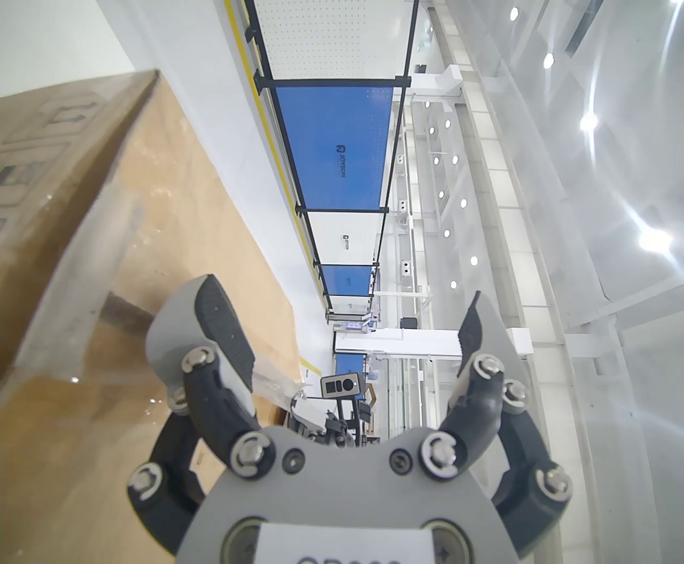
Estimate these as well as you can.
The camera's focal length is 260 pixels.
Okay, the spot at 605,288 versus the spot at 536,262: which one's closer to the camera? Use a full sentence.
Answer: When the spot at 605,288 and the spot at 536,262 are compared by distance to the camera, the closer is the spot at 605,288.
Of the two, the spot at 291,249 and the spot at 362,22, which is closest to the camera? Use a full sentence.
Answer: Of the spot at 291,249 and the spot at 362,22, the shallower in depth is the spot at 362,22.
What's the distance from my viewpoint to the spot at 305,312? Report lengths in m. Use a full sentence.
Answer: Along the camera's viewing axis, the spot at 305,312 is 3.84 m out.
More than 14 m between the camera and the spot at 461,244? Reply YES or NO.
Answer: NO
What depth would a depth sensor at the camera report for the spot at 603,212? Report lengths in m. Use a full sentence.
Answer: The depth at the spot at 603,212 is 4.28 m.
